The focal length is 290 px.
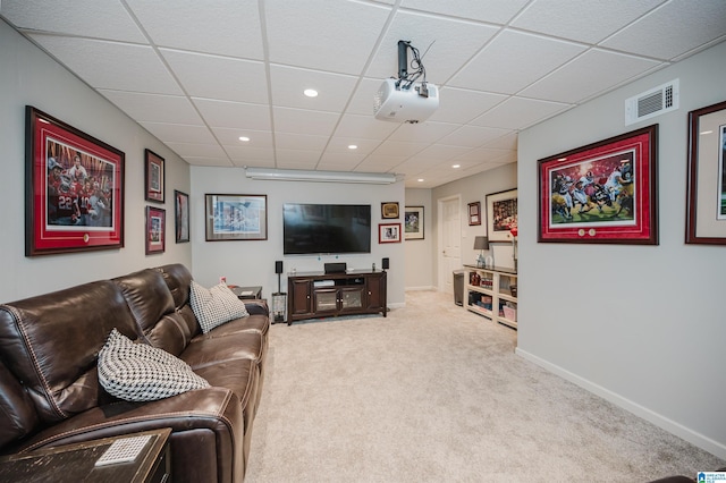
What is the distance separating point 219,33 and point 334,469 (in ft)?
7.89

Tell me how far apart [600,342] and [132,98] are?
4086 millimetres

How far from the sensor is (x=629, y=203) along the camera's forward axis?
2.13 m

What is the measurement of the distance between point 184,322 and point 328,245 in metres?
2.63

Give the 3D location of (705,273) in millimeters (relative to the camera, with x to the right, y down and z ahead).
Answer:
(2044, 193, 1763)

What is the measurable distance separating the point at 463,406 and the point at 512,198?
10.5 feet

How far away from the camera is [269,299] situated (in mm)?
4605

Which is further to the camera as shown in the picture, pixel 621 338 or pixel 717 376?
pixel 621 338

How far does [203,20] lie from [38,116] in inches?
40.7

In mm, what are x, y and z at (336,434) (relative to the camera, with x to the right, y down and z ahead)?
(-171, 1243, 1895)

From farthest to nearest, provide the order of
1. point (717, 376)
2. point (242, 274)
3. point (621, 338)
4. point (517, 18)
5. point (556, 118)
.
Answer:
1. point (242, 274)
2. point (556, 118)
3. point (621, 338)
4. point (717, 376)
5. point (517, 18)

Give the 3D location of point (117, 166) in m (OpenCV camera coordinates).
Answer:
(-1.90, -0.58, 2.28)

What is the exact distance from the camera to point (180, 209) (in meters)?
3.78

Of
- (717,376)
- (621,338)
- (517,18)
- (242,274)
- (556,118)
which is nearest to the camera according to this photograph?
(517,18)

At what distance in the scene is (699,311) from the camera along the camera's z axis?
180cm

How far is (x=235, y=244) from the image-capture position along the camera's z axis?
4488mm

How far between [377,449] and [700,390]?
2.00 m

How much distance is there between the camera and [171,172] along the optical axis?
11.6ft

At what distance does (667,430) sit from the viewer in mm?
1933

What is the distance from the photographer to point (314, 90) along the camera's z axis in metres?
2.13

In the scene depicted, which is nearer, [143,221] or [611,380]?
[611,380]

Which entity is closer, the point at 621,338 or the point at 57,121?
the point at 57,121

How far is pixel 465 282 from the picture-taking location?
196 inches
